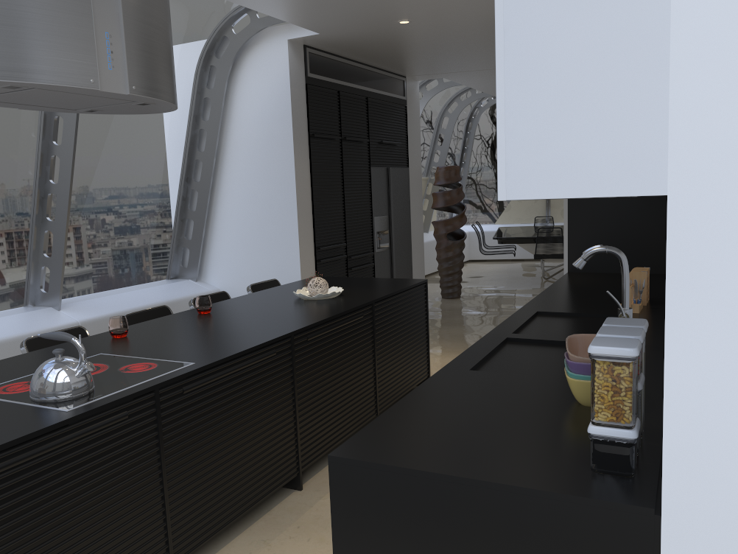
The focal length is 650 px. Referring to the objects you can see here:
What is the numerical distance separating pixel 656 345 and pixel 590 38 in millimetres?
1795

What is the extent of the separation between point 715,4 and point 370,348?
315cm

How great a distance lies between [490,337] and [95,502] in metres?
1.76

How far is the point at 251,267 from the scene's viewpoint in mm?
6320

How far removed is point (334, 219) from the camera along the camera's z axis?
656cm

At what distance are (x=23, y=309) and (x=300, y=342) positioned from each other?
296cm

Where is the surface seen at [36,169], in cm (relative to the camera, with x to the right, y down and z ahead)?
(-253, -82, 497)

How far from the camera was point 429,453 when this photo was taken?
68.3 inches

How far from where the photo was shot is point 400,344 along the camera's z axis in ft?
15.1

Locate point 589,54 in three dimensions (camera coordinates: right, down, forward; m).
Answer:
(0.45, -0.45, 1.33)

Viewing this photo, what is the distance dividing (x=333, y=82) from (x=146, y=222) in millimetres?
2268

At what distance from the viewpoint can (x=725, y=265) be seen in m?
1.30

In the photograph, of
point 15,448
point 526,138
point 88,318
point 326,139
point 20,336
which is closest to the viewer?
point 526,138

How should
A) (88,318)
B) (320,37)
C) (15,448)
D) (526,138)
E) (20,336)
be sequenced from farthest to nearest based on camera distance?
(320,37) → (88,318) → (20,336) → (15,448) → (526,138)

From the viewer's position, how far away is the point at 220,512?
286cm

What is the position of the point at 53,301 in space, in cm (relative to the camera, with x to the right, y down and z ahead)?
(-251, 20, 519)

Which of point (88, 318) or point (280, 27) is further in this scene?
point (280, 27)

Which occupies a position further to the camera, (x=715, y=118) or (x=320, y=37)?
(x=320, y=37)

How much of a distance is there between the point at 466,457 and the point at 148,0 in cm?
204

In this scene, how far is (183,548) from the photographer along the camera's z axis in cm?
265

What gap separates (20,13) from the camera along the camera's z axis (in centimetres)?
205

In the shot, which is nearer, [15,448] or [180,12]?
[15,448]

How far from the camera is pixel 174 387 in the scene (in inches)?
102
